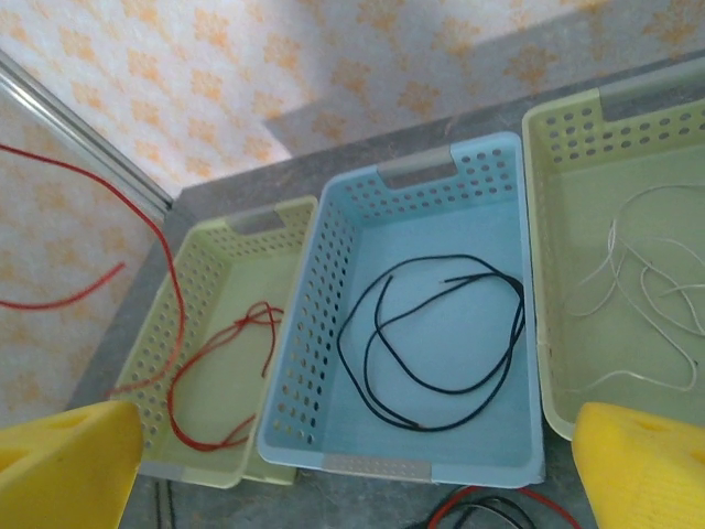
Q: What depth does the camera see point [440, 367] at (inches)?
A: 15.2
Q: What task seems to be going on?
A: Cables seem to be being sorted by colour into separate baskets.
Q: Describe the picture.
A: Three plastic baskets, two pale green and one blue, sit on a grey surface holding red, black and white cables, with yellow gripper fingers at the bottom edges and a floral-patterned wall behind.
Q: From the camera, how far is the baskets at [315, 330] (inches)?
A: 16.4
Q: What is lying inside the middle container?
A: A coiled black cable
